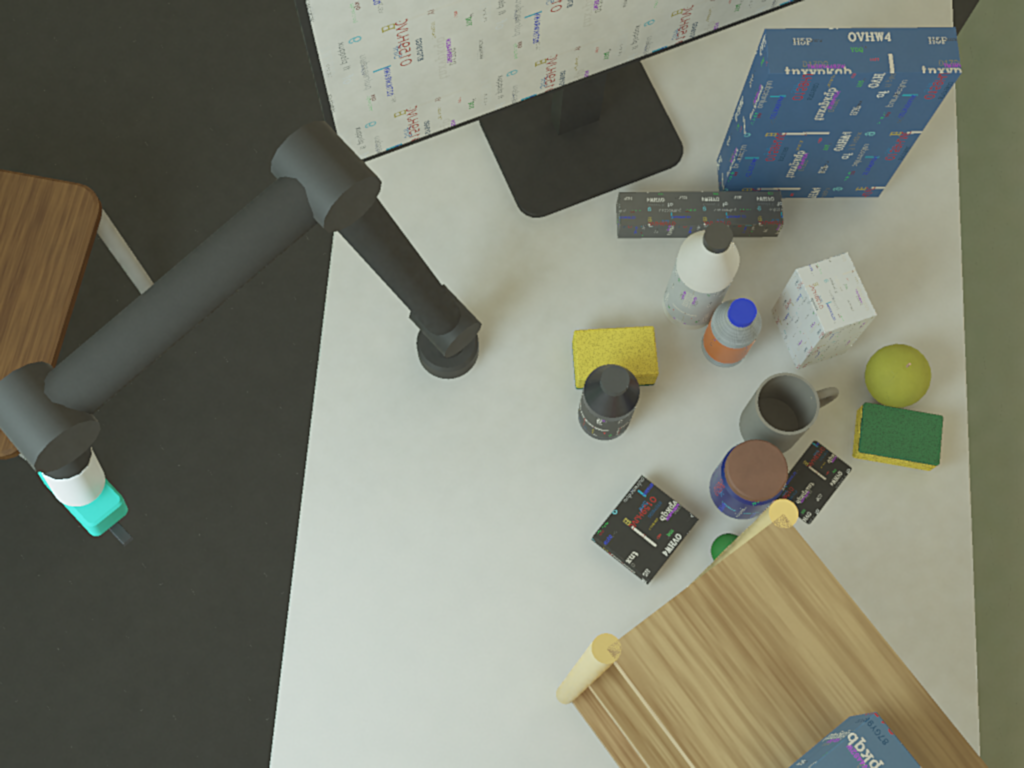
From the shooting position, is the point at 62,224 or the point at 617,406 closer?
the point at 617,406

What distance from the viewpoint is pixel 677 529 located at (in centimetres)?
141.4

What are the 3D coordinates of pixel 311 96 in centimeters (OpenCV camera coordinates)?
(-39.7, -56.9, 253.1)

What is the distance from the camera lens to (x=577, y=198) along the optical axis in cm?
154.9

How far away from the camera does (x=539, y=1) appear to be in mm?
1258

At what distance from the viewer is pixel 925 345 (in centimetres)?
151.1

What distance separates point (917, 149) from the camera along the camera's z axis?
1.587 m

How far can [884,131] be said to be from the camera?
140.5cm

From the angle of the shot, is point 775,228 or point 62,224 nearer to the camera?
point 775,228

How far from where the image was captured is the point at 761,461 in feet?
4.464

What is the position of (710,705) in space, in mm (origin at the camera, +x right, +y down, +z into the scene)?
(138, 223, 888)

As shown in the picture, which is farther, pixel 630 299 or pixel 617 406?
pixel 630 299

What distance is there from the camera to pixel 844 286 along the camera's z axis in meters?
1.390

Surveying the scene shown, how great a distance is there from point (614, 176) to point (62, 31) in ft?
4.945

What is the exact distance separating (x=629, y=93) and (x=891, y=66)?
1.268ft

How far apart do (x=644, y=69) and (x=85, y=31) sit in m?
1.437

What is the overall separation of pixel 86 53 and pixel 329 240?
641 millimetres
